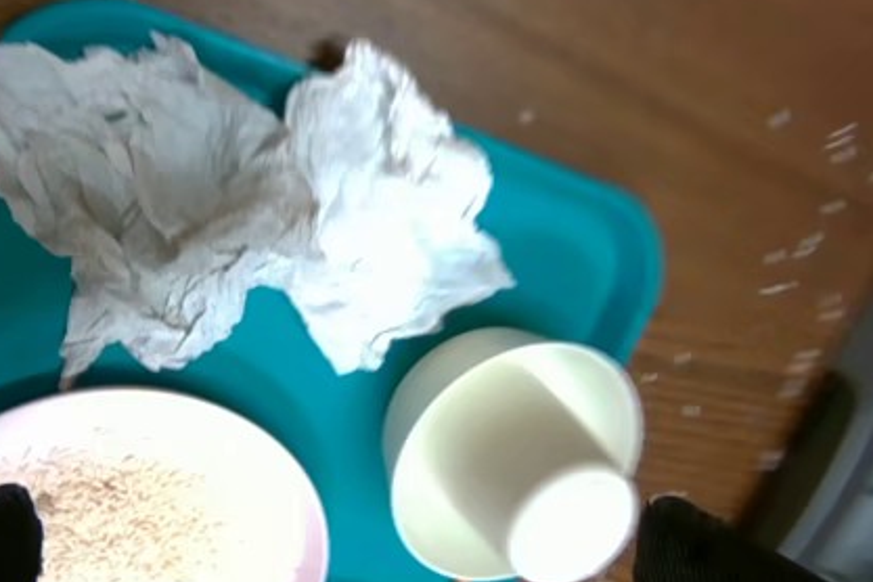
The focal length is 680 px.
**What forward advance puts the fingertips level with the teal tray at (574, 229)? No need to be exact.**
~0.22 meters

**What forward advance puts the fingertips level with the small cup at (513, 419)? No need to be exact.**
~0.15 meters

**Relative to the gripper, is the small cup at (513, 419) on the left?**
No

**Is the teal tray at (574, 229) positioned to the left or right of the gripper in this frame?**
Right

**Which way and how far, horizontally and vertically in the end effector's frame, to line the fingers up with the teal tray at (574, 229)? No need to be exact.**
Right: 0.11 meters / down: 0.04 meters

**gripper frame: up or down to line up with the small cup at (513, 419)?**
Down

